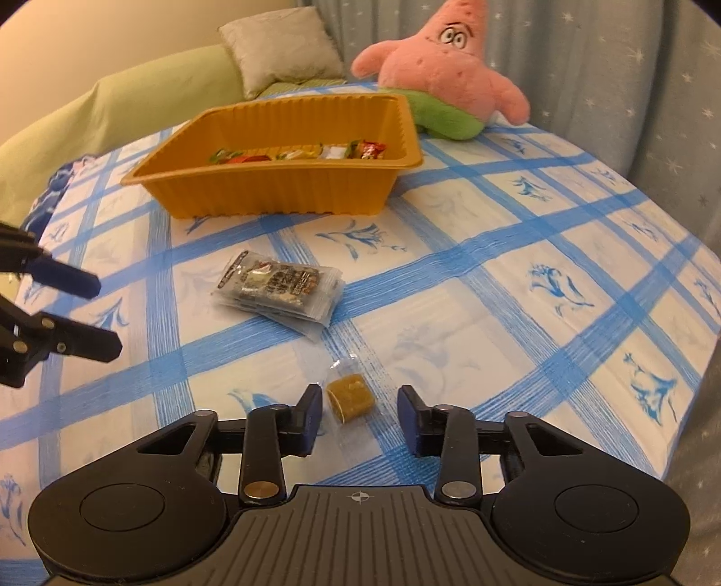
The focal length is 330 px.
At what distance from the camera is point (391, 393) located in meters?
0.182

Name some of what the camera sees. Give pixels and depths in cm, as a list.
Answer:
- cushion (280, 50): 97.4 cm
- tray (280, 189): 26.5 cm
- pink starfish plush (446, 86): 33.6 cm
- small brown candy (349, 399): 16.7 cm

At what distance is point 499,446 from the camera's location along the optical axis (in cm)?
8.3

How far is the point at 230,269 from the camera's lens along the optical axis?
219mm

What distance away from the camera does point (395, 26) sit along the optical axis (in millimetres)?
743

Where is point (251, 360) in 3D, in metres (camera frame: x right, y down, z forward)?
(-0.066, 0.029, 0.195)

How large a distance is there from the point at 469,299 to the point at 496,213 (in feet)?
0.403

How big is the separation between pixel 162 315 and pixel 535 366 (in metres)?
0.258

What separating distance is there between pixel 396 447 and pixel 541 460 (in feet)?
0.353

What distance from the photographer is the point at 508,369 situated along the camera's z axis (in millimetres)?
189

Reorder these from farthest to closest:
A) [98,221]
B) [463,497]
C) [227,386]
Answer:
[98,221], [227,386], [463,497]

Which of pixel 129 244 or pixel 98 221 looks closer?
pixel 129 244

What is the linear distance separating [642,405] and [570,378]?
0.063 metres

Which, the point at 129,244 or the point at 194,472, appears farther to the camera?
the point at 129,244

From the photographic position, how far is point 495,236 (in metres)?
0.271

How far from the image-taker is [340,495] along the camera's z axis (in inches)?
2.23

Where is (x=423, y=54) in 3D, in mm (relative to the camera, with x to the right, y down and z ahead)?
(79, -323, 328)

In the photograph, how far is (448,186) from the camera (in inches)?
12.85
